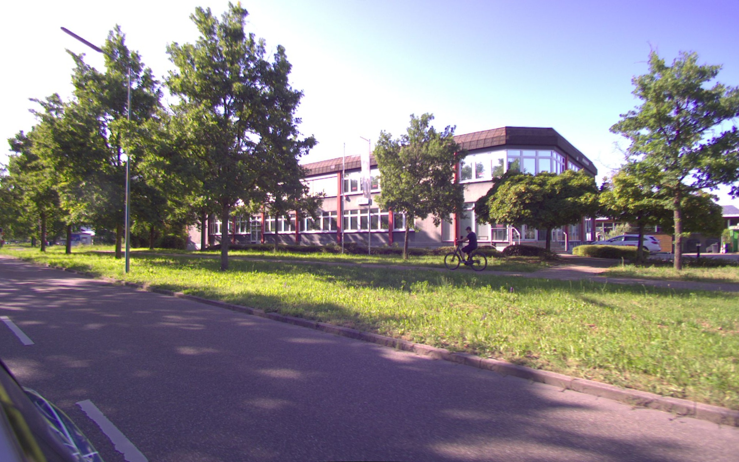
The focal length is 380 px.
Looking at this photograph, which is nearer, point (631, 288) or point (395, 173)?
point (631, 288)

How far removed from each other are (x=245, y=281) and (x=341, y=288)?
3.49m

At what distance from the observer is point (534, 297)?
351 inches

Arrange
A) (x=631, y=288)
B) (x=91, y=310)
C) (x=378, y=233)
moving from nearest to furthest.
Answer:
(x=91, y=310) < (x=631, y=288) < (x=378, y=233)

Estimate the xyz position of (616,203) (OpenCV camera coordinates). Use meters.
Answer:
(10.42, -1.03, 15.81)

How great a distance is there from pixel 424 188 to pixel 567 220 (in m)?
7.39

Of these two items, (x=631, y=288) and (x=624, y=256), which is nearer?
(x=631, y=288)

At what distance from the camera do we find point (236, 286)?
11.3 m

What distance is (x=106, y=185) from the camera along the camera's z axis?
858 inches

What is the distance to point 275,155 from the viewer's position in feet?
49.2

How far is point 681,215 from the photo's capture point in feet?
53.6

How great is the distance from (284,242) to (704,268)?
34.3 metres

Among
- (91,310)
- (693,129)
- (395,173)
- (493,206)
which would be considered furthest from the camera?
(395,173)

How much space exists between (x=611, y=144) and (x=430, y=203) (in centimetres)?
910

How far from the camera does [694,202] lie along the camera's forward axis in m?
14.9

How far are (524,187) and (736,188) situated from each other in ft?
22.3

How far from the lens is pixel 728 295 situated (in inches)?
345

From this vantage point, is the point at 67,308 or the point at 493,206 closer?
the point at 67,308

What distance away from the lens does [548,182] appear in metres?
17.9

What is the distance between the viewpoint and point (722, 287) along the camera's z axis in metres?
10.4

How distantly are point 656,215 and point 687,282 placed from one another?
5728 millimetres

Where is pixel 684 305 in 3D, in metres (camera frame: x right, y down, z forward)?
(6.71, 1.55, 8.03)

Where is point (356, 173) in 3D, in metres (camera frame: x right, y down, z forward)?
(-0.71, -5.01, 35.03)
